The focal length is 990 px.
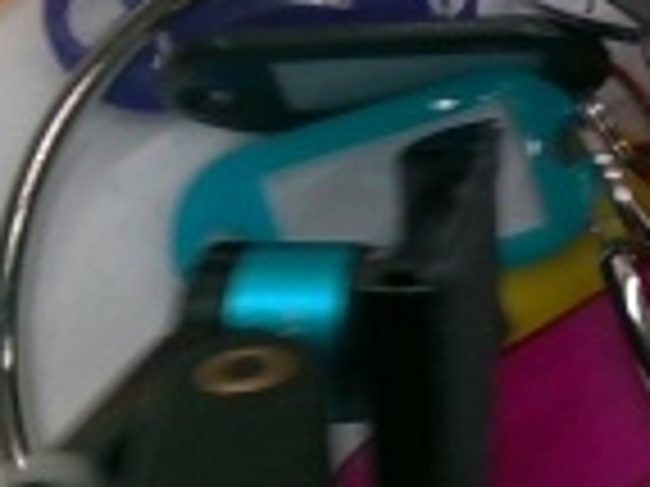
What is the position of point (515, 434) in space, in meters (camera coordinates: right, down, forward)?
(0.018, 0.018, 0.092)

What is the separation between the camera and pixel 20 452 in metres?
0.12

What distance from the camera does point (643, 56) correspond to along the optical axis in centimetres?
9.3

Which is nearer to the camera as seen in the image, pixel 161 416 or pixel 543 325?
pixel 161 416

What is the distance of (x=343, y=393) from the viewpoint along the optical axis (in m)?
0.07

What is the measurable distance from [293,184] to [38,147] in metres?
0.03

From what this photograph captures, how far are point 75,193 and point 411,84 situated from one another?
0.04 metres

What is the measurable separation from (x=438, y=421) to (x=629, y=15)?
4.7 cm

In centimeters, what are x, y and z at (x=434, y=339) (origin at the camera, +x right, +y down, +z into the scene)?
(0.7, 0.6, 6.7)

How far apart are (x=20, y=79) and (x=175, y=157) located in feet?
0.07

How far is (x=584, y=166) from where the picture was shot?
0.310 ft

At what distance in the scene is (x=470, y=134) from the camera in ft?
0.32

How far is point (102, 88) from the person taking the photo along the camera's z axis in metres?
0.12

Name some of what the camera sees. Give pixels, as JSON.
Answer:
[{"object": "large steel ring", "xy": [38, 193]}]

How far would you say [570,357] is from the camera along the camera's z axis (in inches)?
3.62

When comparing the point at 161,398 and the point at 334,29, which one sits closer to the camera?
the point at 161,398

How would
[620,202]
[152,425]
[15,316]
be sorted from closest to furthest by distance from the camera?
[152,425], [620,202], [15,316]

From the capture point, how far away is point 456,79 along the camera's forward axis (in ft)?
0.34
